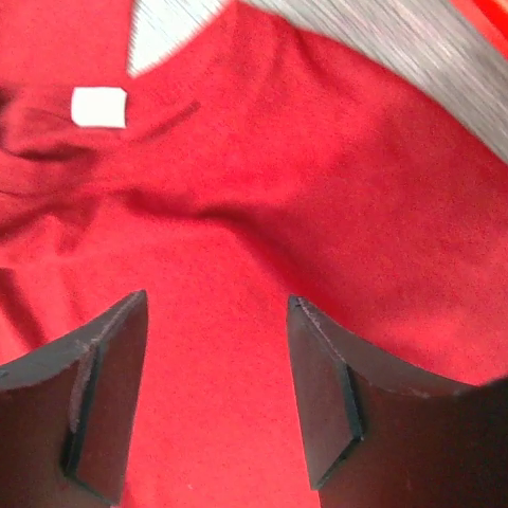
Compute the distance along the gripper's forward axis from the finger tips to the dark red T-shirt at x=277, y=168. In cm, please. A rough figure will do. 8
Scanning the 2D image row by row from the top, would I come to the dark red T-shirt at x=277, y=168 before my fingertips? yes
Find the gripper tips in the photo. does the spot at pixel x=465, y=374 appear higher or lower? lower
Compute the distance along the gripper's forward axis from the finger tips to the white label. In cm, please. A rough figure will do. 13
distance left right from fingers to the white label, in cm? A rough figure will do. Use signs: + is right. -7
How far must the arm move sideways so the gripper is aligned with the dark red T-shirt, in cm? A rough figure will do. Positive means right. 3
